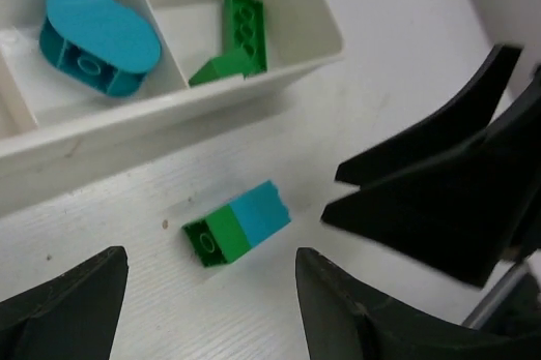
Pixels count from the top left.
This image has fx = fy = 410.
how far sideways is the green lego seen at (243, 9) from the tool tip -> right 1.5 cm
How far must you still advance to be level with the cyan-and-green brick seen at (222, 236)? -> 5.7 cm
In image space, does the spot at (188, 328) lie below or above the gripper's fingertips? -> below
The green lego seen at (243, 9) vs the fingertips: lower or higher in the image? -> higher
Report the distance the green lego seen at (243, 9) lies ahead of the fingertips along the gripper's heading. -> 23.8 cm
